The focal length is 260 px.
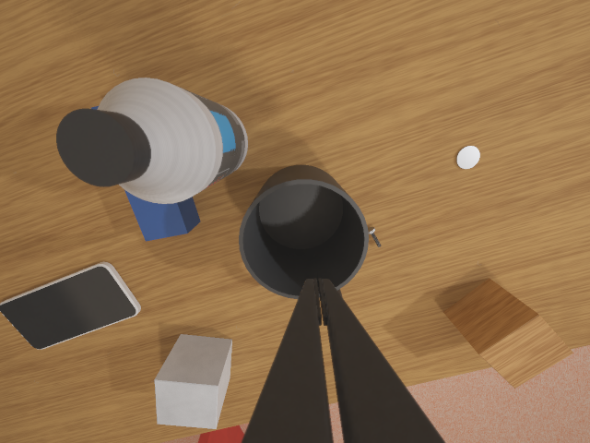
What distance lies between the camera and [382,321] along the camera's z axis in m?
0.310

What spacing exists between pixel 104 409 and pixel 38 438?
12.8 cm

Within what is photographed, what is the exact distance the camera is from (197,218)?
0.264 metres

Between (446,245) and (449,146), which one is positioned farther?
(446,245)

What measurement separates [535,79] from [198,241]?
354 millimetres

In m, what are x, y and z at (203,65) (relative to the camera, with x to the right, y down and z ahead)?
(-0.080, -0.137, 0.224)

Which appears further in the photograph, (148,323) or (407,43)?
(148,323)

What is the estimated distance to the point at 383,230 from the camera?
273mm

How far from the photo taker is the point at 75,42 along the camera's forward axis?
0.219 metres

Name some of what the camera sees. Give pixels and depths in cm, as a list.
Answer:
- block (507,333): 23.9 cm
- bolt (373,235): 26.8 cm
- mug (302,232): 26.9 cm
- coin (467,157): 24.7 cm
- bottle (156,143): 11.8 cm
- phone (71,306): 29.4 cm

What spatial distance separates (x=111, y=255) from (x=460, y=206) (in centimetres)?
37.8

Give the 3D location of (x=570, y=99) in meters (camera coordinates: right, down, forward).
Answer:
(0.250, -0.111, 0.232)

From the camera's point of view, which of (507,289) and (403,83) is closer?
(403,83)

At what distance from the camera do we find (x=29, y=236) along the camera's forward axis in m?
0.275

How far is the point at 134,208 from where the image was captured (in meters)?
0.229

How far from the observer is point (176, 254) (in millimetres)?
282

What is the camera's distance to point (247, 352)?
1.066ft

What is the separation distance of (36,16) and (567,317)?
24.44 inches
